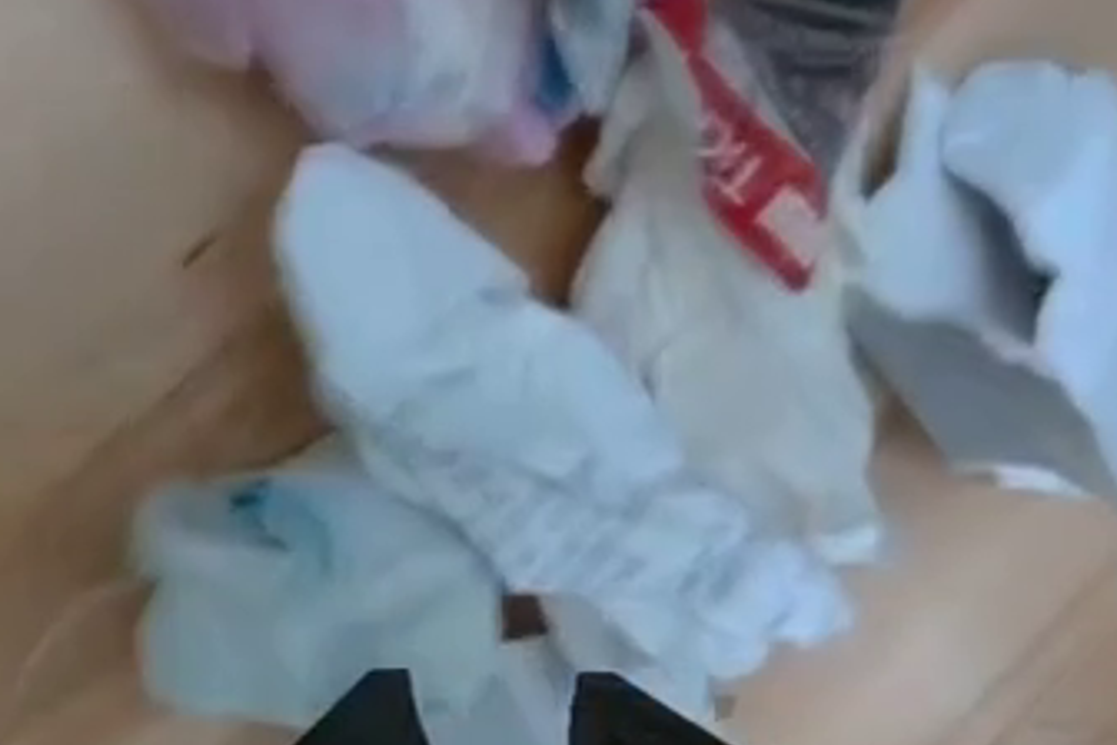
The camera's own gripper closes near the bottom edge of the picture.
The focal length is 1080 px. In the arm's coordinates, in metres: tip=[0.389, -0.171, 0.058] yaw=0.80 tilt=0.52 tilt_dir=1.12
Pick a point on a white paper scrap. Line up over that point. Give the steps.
White paper scrap: at (516, 470)
Where the gripper would land: (431, 683)
Offset right in the picture ≈ 0.012 m
Offset up in the picture ≈ 0.023 m
Picture right, in the arm's axes = (cos(yaw), sin(yaw)) = (cos(0.80), sin(0.80)) = (0.697, 0.717)
Picture up, in the arm's axes = (-sin(yaw), cos(yaw)) = (-0.717, 0.697)
Move = offset right × picture right + offset up × picture up = 0.012 × (0.697, 0.717) + 0.023 × (-0.717, 0.697) = (-0.008, 0.025) m
New position = tip + move = (0.389, -0.171) + (-0.008, 0.025) = (0.381, -0.146) m
Length of the move = √((-0.008)² + 0.025²) = 0.026 m
Lined up before moving (within 0.02 m)? 0.026 ≥ 0.02, so no
